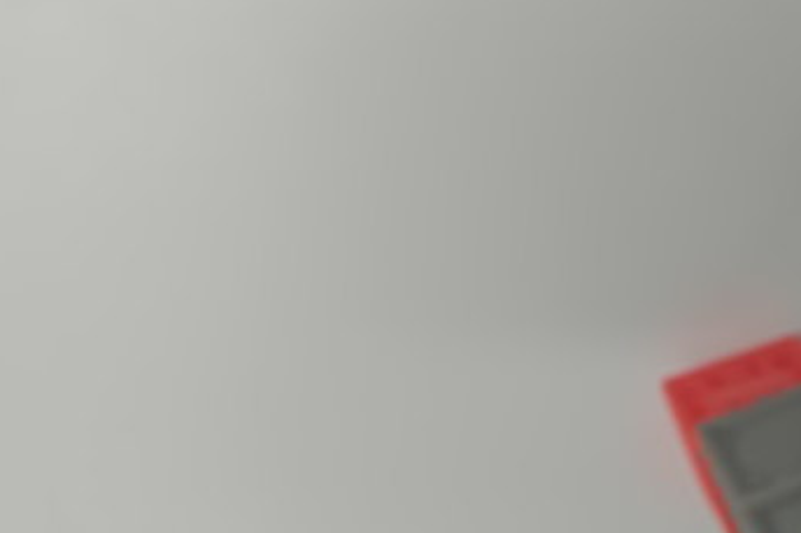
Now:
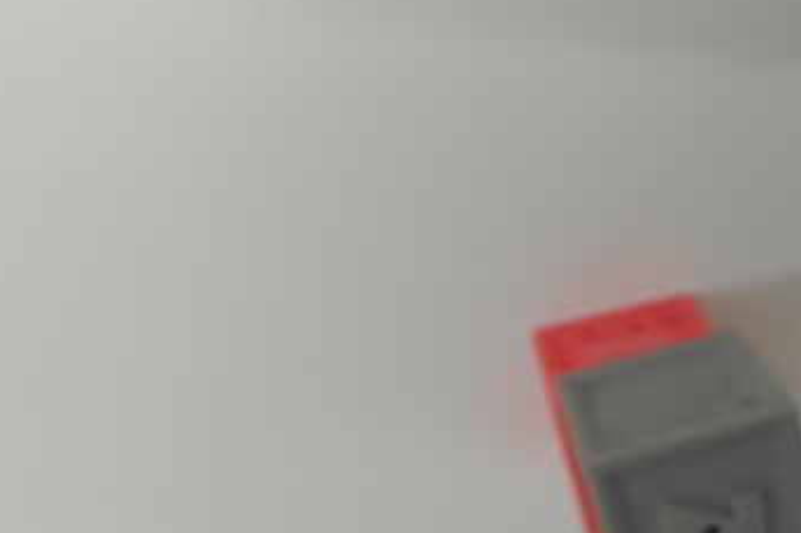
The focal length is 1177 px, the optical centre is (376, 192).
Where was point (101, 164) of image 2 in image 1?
[271, 281]
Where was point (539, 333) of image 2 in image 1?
[667, 383]
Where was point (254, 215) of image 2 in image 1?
[406, 309]
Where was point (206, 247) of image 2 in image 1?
[367, 342]
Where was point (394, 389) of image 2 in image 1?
[544, 447]
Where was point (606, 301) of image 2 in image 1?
[724, 349]
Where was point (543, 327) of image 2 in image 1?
[670, 376]
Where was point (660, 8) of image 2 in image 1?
[741, 92]
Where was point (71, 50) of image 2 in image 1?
[236, 189]
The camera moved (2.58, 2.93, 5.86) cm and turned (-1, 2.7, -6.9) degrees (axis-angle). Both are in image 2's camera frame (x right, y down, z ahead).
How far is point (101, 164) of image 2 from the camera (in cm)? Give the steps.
Same point in image 1: (271, 281)
Lens distortion: small
With the camera's turn undone = (271, 281) rotated by (1, -2.7, 6.9) degrees = (206, 244)
Parallax in x = 206 - 101 = 105 px
Pixels from centre = 206 - 376 = -170 px
Depth = (focal length · move right - pixels from centre · move ahead) / parallax = (1177 · 2.58 - (-170) · 5.86) / 105 = (3036.66 - (-996.2)) / 105 = 4032.86 / 105 = 38.4 cm
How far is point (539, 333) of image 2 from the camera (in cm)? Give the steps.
Same point in image 1: (667, 383)
Lens distortion: small
With the camera's turn undone = (667, 383) rotated by (1, -2.7, 6.9) degrees = (585, 390)
Parallax in y = 390 - 333 = 57 px
Pixels from centre = 390 - 192 = 198 px
Depth = (focal length · move down - pixels from centre · move ahead) / parallax = (1177 · 2.93 - 198 · 5.86) / 57 = (3448.61 - 1160.28) / 57 = 2288.33 / 57 = 40.1 cm
